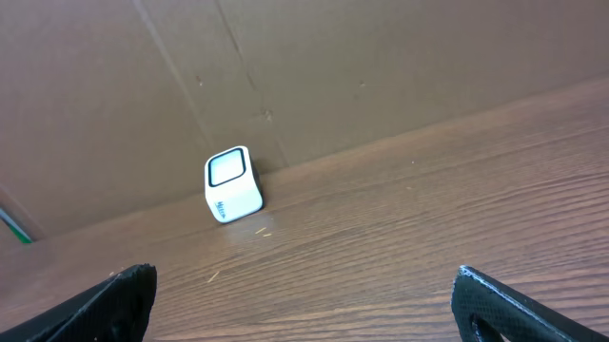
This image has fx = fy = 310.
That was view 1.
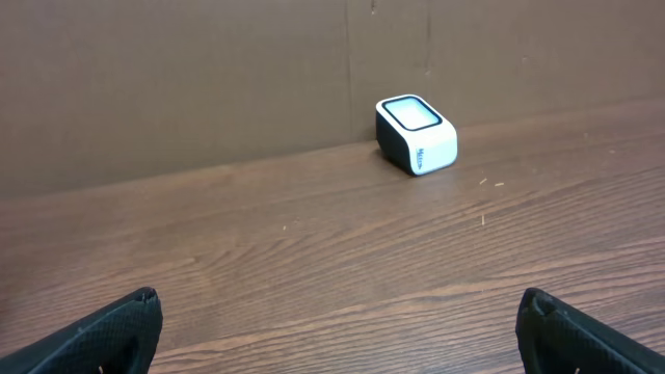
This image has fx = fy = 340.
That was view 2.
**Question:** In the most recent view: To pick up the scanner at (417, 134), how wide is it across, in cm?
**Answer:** 11.5 cm

